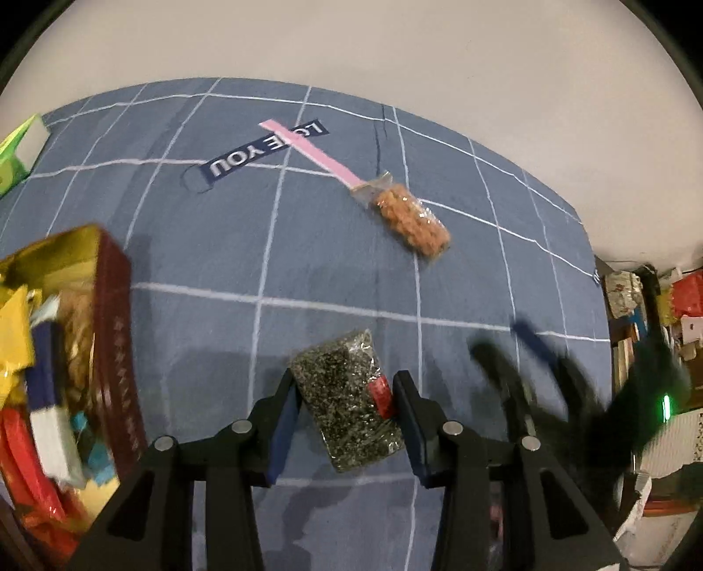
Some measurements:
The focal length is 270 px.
depth at the blue bedsheet @ <219, 245>: 18.2 cm
camera depth of the pink strip @ <307, 151>: 23.0 cm
the dark keychain strap @ <263, 151> observed depth: 21.7 cm
